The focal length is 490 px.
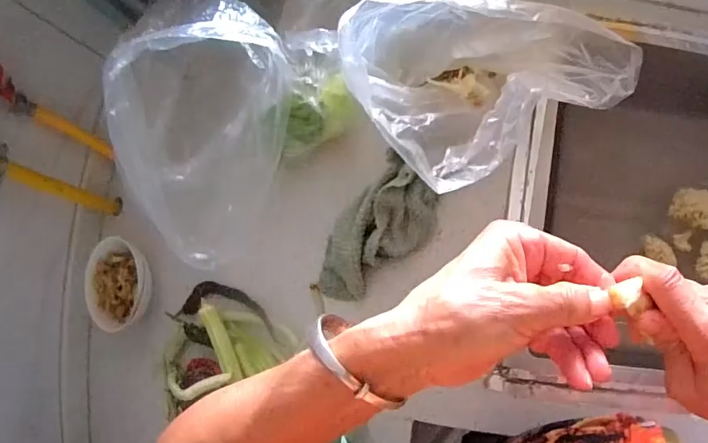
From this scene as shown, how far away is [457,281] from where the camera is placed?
0.215 meters

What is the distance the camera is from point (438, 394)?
18.60 inches

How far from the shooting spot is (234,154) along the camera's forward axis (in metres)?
0.523

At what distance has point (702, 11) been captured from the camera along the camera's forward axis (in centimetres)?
43.2

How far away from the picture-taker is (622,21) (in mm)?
476

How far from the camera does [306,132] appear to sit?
51.3 centimetres

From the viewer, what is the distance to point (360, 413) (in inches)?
9.28

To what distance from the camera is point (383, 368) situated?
22.2 cm
